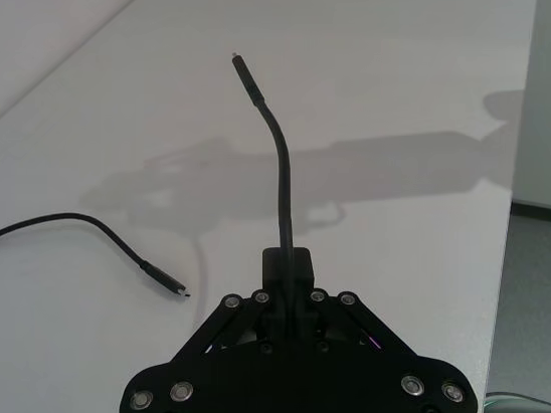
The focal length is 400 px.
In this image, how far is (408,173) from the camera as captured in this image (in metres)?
0.329

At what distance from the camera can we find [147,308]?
0.874 ft

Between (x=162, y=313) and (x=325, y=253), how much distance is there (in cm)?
12.0

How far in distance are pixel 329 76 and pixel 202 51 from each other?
177mm

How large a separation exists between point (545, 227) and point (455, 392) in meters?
1.413

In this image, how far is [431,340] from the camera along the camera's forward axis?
0.240 m

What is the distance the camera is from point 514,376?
0.964m

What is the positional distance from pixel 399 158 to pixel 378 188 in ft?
0.134

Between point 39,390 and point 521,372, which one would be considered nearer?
point 39,390

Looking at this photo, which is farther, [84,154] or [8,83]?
[8,83]

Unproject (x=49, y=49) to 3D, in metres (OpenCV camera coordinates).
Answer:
(-0.287, -0.199, 0.501)

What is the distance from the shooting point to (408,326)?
24.7cm

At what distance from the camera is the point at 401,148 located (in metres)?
0.348

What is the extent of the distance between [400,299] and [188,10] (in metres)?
0.526

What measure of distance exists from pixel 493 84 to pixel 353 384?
39.8cm

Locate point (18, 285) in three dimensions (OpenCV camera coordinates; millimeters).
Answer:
(-191, 59, 288)

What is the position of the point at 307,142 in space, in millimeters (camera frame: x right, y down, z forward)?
(29, -58, 362)

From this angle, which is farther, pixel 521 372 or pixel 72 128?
pixel 521 372

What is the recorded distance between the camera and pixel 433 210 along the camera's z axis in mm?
304

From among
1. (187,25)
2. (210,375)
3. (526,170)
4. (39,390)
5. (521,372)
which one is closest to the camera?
(210,375)

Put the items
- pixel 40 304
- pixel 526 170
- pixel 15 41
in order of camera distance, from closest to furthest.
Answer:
pixel 40 304
pixel 15 41
pixel 526 170

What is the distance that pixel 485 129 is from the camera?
0.358 metres

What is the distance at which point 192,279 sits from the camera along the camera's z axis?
0.278m
